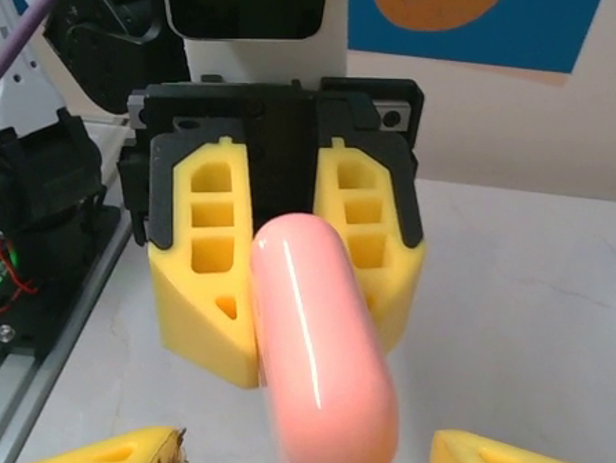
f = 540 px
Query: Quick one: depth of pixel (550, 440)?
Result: That's 403 millimetres.
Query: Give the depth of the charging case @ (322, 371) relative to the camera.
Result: The charging case @ (322, 371) sits about 93 millimetres away.
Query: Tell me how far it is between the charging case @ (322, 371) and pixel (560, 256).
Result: Around 571 millimetres, point to point.
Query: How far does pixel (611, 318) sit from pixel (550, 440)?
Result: 176 millimetres or so.
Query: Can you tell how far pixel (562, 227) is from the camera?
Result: It's 640 millimetres away.
